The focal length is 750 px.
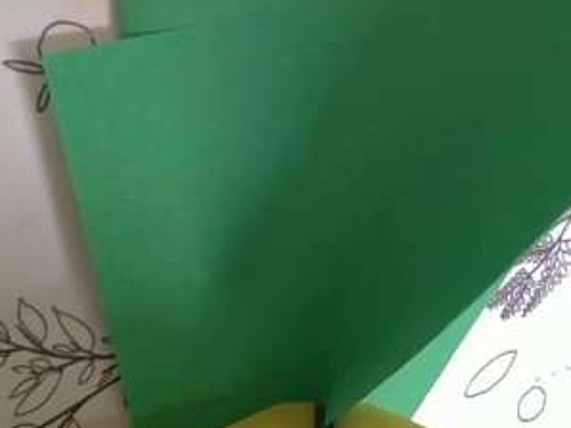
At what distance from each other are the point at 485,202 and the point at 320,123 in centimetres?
2.6

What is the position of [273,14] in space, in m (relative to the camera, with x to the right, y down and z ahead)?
(-0.002, -0.024, 0.090)

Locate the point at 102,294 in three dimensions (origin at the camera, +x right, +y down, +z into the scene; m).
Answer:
(-0.021, 0.009, 0.086)

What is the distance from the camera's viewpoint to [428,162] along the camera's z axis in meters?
0.098

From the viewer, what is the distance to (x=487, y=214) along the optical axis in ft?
0.329

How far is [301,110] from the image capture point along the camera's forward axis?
0.093m

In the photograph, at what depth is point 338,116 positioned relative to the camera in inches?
3.70

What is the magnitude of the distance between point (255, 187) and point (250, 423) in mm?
28

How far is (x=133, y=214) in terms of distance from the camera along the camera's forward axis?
0.086m

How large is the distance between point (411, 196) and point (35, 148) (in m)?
0.047

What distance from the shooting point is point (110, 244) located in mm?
85

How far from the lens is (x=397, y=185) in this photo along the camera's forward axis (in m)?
0.098

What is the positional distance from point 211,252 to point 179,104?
0.060ft

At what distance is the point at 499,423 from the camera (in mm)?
119

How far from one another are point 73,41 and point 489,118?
54mm

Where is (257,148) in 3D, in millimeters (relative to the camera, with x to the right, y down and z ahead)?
(-3, -8, 91)

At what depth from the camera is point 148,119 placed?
0.281 ft
